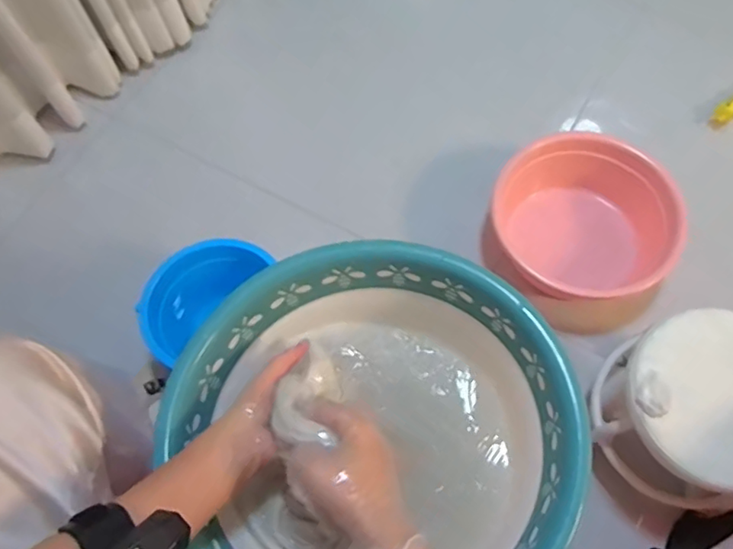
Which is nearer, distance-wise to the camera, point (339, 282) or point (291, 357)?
point (291, 357)

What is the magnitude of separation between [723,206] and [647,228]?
0.958 meters

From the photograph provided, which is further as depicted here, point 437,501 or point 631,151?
point 631,151

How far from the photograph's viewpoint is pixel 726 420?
2.153 feet

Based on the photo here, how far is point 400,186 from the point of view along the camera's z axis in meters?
1.233

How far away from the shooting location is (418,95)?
4.097ft

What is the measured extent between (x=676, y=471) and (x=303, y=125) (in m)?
0.938

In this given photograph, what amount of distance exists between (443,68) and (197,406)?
98.1 centimetres

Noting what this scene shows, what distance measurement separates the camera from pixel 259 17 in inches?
48.26

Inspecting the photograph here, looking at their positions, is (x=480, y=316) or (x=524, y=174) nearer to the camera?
(x=480, y=316)

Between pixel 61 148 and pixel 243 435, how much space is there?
35.10 inches

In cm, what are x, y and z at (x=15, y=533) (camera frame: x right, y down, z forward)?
(-26.6, 19.8, 44.3)

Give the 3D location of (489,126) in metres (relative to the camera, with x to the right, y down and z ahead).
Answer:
(0.265, -0.314, 1.235)

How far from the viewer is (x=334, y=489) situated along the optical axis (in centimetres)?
41.7

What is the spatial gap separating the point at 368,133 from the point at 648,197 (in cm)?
59.8

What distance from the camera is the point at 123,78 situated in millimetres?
1212

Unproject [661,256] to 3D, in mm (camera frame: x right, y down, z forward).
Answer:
(460, -27, 866)

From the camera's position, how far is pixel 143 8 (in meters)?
1.153

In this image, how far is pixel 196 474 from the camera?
17.94 inches

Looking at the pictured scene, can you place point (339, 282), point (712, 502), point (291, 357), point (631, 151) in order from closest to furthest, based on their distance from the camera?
point (291, 357) → point (339, 282) → point (712, 502) → point (631, 151)

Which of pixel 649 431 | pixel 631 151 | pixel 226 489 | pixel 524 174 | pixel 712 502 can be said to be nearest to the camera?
pixel 226 489

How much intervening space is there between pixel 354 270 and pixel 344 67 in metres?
0.762

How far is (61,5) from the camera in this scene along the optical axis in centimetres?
109.7
